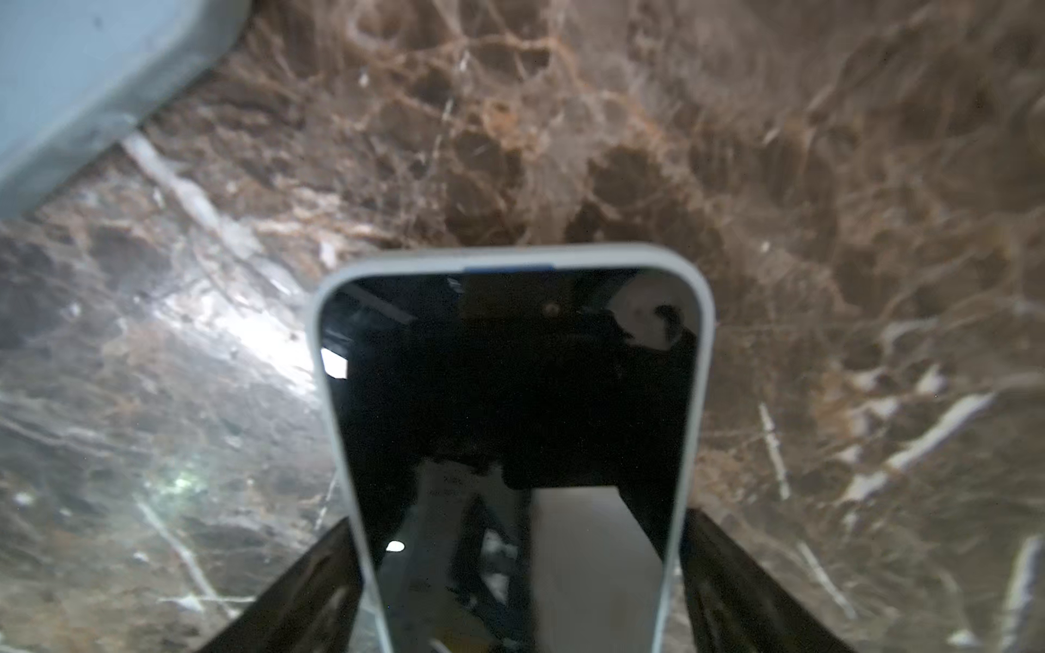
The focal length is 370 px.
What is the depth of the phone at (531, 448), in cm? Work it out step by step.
Real span ≈ 7.4 cm
Edge pixels: (334, 448), (695, 448)
Span in pixels = 695 - 334 = 361 px
Distance from the camera = focal length * real span / span in pixels = 370 * 7.4 / 361 = 7.6 cm
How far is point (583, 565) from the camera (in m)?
0.089
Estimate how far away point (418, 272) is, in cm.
6.3
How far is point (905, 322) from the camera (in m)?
0.080
